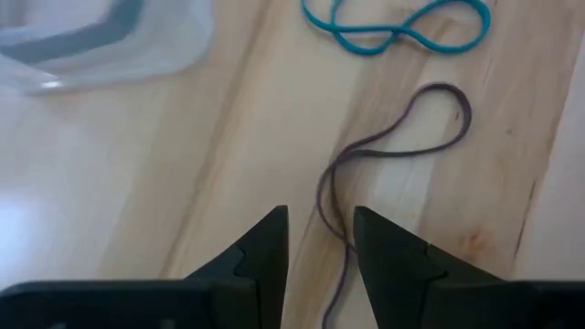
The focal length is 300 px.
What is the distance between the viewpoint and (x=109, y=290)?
3.5cm

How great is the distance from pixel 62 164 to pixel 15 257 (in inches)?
1.99

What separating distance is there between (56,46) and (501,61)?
0.224 meters

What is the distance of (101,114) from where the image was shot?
0.151m

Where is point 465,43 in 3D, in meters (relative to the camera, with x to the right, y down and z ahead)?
(0.078, -0.057, 0.134)

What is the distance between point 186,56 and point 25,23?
0.099 meters

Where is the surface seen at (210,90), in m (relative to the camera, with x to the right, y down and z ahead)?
(-0.042, -0.038, 0.145)

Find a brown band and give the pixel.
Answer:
(384,150)

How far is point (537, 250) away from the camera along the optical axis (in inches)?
4.70

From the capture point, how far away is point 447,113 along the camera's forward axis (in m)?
0.131

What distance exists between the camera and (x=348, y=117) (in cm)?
13.6

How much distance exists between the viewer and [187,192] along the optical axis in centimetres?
14.0

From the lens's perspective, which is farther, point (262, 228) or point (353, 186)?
point (353, 186)

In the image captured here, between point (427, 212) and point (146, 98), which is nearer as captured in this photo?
point (427, 212)

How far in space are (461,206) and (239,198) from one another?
0.317ft

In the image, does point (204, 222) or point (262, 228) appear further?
point (204, 222)

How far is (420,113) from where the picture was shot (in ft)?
0.433

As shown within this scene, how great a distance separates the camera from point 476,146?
12.7 centimetres
